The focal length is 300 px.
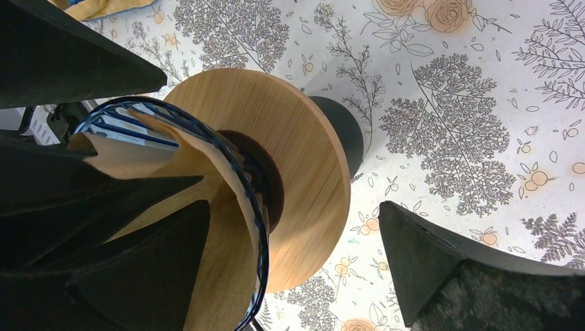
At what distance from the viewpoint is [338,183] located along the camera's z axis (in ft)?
0.428

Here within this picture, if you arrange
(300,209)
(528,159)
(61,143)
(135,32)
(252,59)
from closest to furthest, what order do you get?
(300,209)
(528,159)
(252,59)
(135,32)
(61,143)

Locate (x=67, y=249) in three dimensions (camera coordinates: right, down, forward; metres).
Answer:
(-0.082, 0.029, 0.106)

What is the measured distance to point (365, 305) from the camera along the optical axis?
0.991 feet

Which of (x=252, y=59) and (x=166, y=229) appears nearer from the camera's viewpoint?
(x=166, y=229)

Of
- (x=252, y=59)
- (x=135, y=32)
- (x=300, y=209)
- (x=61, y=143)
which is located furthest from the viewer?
(x=61, y=143)

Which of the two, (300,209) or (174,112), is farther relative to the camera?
(300,209)

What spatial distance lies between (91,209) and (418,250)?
11.3cm

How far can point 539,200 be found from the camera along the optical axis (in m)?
0.225

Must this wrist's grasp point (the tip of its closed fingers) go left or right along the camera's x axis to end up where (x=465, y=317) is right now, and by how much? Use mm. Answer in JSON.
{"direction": "right", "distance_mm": 43}

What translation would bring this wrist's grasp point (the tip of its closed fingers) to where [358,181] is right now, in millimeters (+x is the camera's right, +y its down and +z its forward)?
(59, -7, 126)

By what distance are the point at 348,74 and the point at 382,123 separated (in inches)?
2.03

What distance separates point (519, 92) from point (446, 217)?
0.361 feet

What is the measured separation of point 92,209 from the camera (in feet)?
0.336

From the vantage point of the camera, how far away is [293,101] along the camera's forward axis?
0.130 metres

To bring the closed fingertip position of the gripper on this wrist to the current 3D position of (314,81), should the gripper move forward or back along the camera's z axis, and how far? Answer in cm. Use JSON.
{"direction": "forward", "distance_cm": 12.1}

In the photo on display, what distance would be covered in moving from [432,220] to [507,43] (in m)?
0.147

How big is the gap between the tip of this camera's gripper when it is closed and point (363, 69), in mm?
156

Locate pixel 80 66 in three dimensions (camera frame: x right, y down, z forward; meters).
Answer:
(-0.092, -0.044, 0.126)

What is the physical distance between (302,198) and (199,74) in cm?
7.8

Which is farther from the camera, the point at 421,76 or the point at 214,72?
the point at 421,76

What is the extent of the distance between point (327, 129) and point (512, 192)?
19.0 cm

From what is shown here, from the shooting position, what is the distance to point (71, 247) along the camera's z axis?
0.107 m

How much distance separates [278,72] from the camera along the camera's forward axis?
0.281 m

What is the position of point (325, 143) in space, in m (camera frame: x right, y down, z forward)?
(0.013, -0.011, 0.129)

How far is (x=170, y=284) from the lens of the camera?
10.2cm

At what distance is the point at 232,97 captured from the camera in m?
0.141
